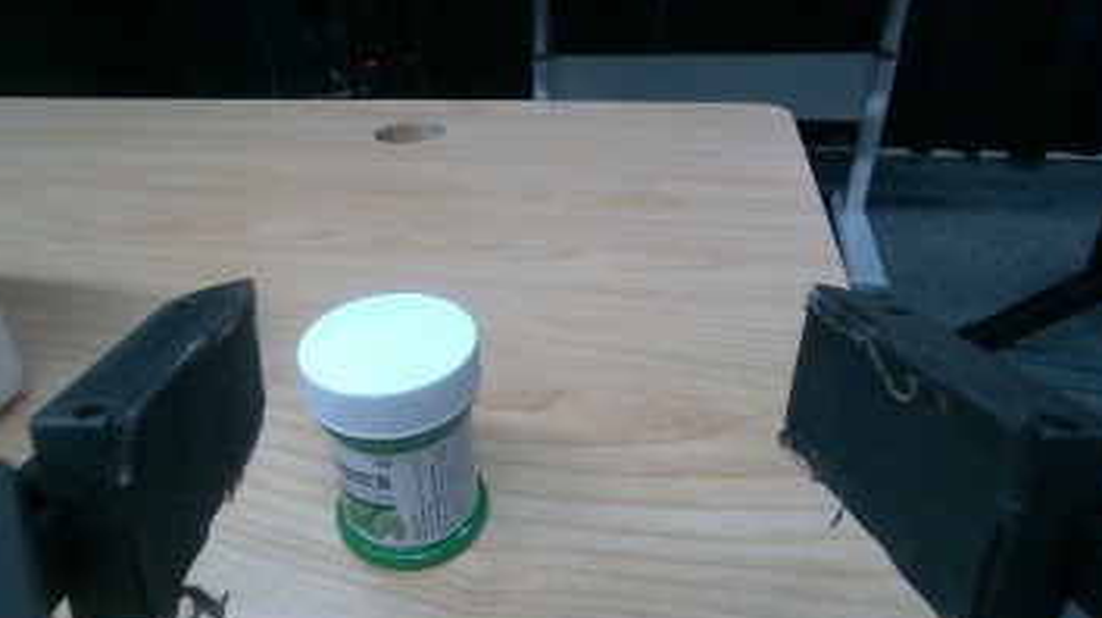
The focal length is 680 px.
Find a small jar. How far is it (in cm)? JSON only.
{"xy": [388, 351], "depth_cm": 14.9}
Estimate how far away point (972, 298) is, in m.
1.443
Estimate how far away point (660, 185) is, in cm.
36.3
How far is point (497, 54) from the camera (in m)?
2.050
